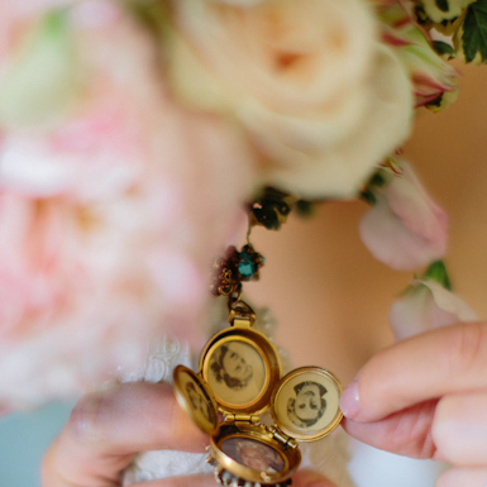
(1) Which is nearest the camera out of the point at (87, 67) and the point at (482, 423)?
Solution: point at (87, 67)
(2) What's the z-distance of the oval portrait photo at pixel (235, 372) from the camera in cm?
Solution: 20.8
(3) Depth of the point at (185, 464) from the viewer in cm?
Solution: 22.7
